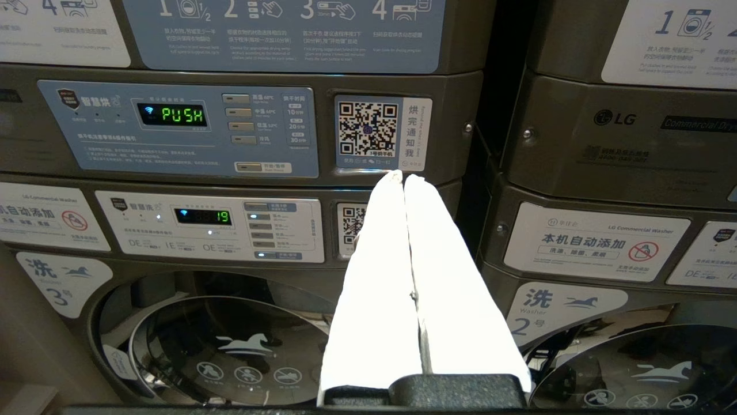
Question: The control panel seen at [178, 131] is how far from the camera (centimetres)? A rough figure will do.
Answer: 40 centimetres, roughly.

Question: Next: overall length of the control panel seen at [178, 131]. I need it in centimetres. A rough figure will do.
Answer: 28 centimetres.

